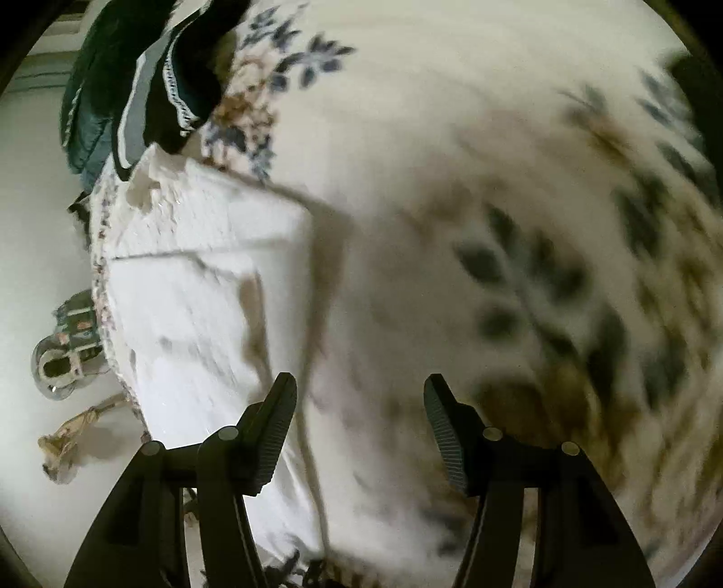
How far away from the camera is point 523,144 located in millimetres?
124

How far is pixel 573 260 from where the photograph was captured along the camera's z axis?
0.12 metres

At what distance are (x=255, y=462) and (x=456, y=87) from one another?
0.22 metres

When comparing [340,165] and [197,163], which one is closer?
[340,165]

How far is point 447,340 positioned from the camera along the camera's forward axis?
0.548 ft

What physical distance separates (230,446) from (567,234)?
18.3cm

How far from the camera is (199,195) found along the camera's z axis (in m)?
0.24

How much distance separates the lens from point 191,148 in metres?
0.26

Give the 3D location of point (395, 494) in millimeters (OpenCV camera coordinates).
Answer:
(30, 161, 202)

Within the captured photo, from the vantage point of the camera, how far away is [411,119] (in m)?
0.15

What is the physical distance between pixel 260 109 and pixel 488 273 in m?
0.24

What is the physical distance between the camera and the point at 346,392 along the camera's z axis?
0.21 meters

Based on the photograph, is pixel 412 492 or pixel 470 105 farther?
pixel 412 492

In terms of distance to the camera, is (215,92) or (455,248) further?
(215,92)

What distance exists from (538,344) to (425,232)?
0.317ft

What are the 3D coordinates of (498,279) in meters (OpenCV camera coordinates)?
(0.079, -0.017, 0.147)

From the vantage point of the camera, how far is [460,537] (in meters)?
0.18

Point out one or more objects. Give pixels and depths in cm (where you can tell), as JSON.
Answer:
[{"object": "dark green quilt", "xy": [91, 118]}, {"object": "shoe", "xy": [59, 367]}, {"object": "dark garment", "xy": [696, 82]}, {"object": "blanket", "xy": [452, 181], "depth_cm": 14.9}]
